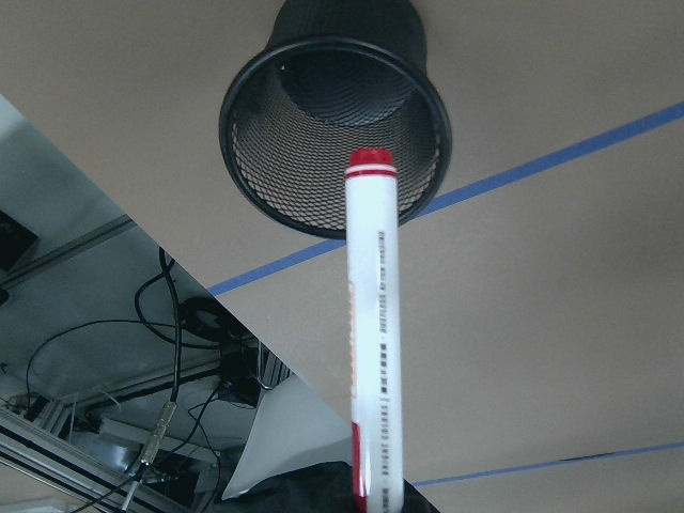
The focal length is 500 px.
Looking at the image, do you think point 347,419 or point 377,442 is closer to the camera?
point 377,442

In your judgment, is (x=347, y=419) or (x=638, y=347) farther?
(x=347, y=419)

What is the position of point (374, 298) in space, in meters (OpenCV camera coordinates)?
(0.009, 0.011, 0.132)

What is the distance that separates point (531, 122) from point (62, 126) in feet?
0.99

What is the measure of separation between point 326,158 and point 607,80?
0.16m

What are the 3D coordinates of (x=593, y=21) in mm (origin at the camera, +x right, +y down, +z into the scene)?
(131, -123, 257)

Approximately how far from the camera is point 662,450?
1.807 feet

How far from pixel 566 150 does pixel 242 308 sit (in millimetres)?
289

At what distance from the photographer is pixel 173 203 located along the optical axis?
36.8cm

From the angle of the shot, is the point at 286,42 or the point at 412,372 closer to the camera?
the point at 286,42

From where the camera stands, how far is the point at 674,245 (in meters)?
0.35

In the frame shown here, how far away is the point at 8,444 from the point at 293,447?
1.617ft

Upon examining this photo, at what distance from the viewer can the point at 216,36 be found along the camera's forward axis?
28.1 centimetres

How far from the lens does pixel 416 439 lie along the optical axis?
1.917 feet

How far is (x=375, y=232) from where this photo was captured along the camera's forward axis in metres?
0.13

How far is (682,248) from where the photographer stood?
0.35 metres

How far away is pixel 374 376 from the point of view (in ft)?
0.43

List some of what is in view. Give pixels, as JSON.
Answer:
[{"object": "mesh cup", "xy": [258, 160]}]
